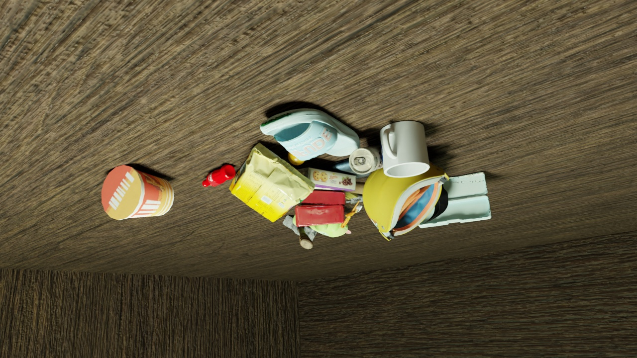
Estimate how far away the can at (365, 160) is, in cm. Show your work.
Endpoints: (348, 160), (382, 160)
Physical size: about 7.0 cm
Size in pixels = 382 - 348 = 34 px
Focal length: about 460 px
Depth = focal length * physical size / size in pixels = 460 * 7.0 / 34 = 94.7 cm
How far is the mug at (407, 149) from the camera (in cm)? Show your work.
Endpoints: (406, 120), (406, 177)
Physical size: about 11.5 cm
Size in pixels = 177 - 120 = 57 px
Depth = focal length * physical size / size in pixels = 460 * 11.5 / 57 = 92.8 cm
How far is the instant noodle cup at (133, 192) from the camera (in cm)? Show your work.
Endpoints: (101, 192), (174, 192)
Physical size: about 17.4 cm
Size in pixels = 174 - 101 = 73 px
Depth = focal length * physical size / size in pixels = 460 * 17.4 / 73 = 109.6 cm
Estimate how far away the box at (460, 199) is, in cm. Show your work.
Endpoints: (418, 225), (491, 213)
Physical size: about 20.5 cm
Size in pixels = sqrt((491 - 418)^2 + (225 - 213)^2) = 74 px
Depth = focal length * physical size / size in pixels = 460 * 20.5 / 74 = 127.4 cm
